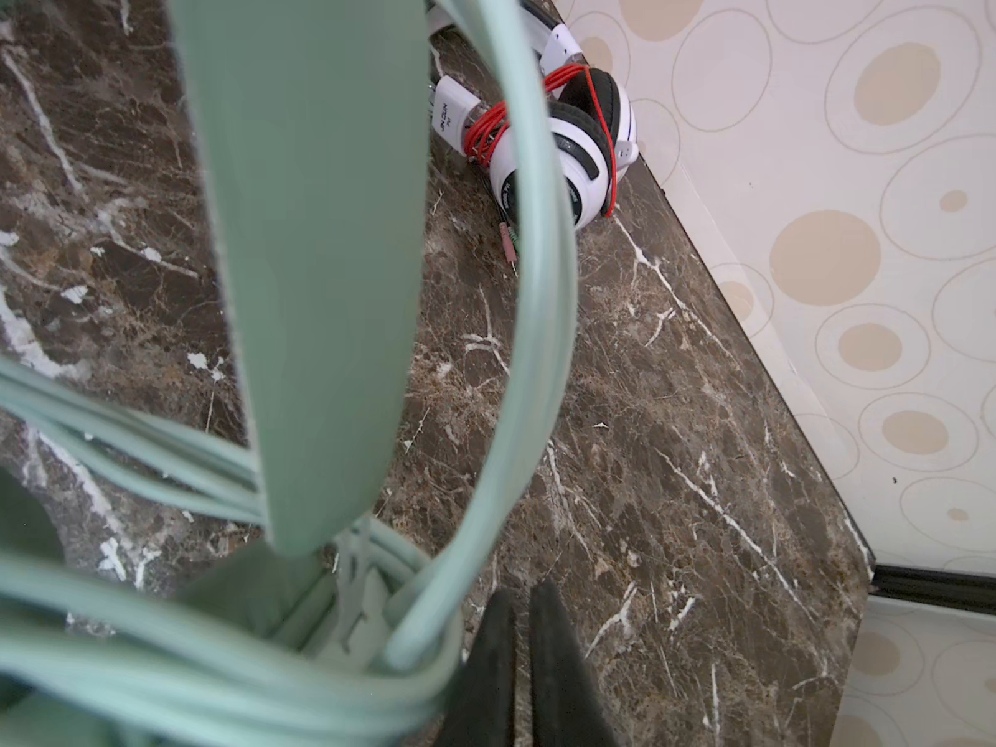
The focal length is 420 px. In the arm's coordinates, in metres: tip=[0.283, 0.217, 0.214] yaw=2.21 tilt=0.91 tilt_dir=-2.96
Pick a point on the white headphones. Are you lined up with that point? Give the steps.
White headphones: at (593, 97)
Going straight down, the gripper lands at: (361, 550)
Offset right in the image ≈ 0.127 m
Offset up in the image ≈ 0.317 m
Image right, in the arm's axes = (cos(yaw), sin(yaw)) = (cos(2.21), sin(2.21)) = (-0.597, 0.803)
Image up, in the arm's axes = (-sin(yaw), cos(yaw)) = (-0.803, -0.597)
Move = offset right · image right + offset up · image up = 0.127 · (-0.597, 0.803) + 0.317 · (-0.803, -0.597) = (-0.330, -0.087) m
Goal = tip + move = (0.283, 0.217) + (-0.330, -0.087) = (-0.047, 0.130) m
Length of the move = √((-0.330)² + (-0.087)²) = 0.341 m
Lined up (within 0.02 m)? 0.341 ≥ 0.02, so no
